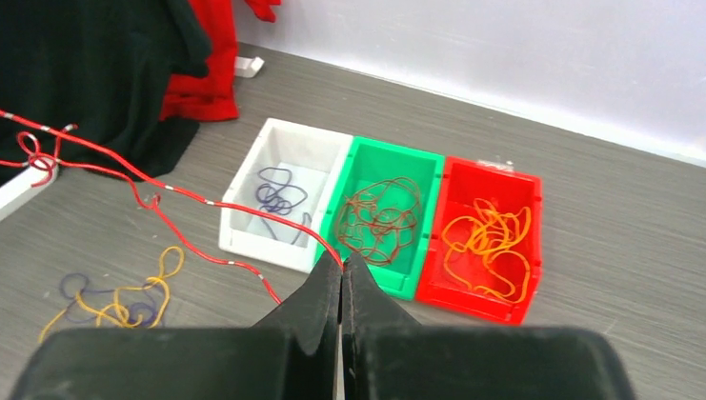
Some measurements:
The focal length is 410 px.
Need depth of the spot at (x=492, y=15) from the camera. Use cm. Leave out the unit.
60.4

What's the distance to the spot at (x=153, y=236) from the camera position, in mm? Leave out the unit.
539

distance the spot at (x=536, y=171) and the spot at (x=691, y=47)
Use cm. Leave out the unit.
24.3

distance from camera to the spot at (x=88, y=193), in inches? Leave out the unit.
22.7

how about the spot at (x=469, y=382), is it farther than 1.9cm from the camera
yes

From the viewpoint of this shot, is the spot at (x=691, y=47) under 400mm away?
no

